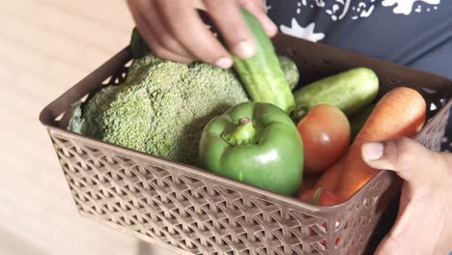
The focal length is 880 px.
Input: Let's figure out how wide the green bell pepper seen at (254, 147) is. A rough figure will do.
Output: Roughly 8 cm.
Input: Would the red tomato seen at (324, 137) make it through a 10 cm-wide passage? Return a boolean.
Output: True
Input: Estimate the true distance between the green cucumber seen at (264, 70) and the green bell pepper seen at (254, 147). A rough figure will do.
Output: Roughly 10 cm.
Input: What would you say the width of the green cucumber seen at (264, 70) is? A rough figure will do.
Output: Roughly 4 cm.
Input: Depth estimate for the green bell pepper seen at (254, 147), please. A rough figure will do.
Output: Roughly 68 cm.
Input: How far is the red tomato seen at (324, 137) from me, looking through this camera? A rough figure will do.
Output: Roughly 72 cm.
